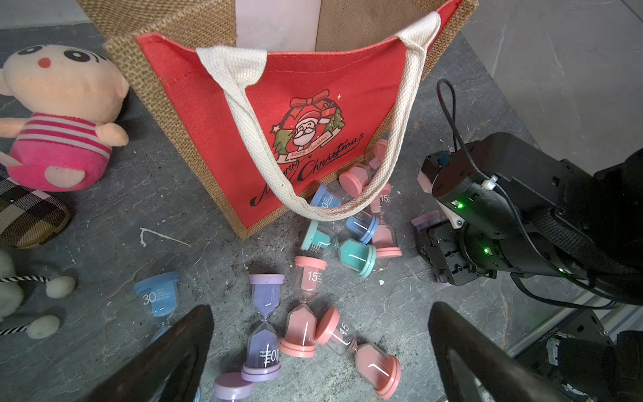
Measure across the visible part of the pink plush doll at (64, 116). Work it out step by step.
Physical size ≈ 17.1 cm
Opposite edges: (64, 46), (64, 190)
Apparent size = 190 − 46 = 144 px
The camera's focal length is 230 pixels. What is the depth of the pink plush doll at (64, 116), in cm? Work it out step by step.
Depth = focal length × physical size / apparent size = 230 × 17.1 / 144 = 27.3 cm
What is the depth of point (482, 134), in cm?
48.5
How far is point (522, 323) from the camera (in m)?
0.357
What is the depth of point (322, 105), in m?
0.200
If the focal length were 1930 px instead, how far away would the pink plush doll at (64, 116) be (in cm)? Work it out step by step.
Depth = focal length × physical size / apparent size = 1930 × 17.1 / 144 = 229.2 cm
